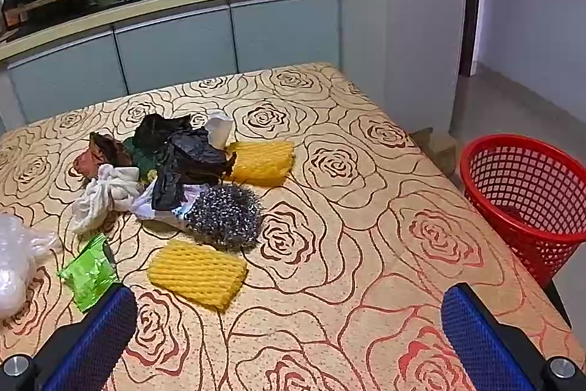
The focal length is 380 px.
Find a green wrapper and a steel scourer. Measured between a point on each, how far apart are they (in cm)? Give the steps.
Green wrapper: pixel (89, 278), depth ≈ 28.4 cm
Steel scourer: pixel (224, 217), depth ≈ 31.9 cm
Difference in the image plane ≈ 12.6 cm
Depth difference = 31.9 - 28.4 = 3.5 cm
Straight-line distance = sqrt(difference in the image plane^2 + depth difference^2) = sqrt(12.6^2 + 3.5^2) = 13.1 cm
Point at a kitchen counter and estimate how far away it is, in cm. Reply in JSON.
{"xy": [164, 3], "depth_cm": 98.1}
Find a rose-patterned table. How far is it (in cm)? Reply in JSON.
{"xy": [286, 388], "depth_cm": 22.5}
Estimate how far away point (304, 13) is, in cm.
115.4
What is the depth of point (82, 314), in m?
0.274
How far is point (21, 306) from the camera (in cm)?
26.9
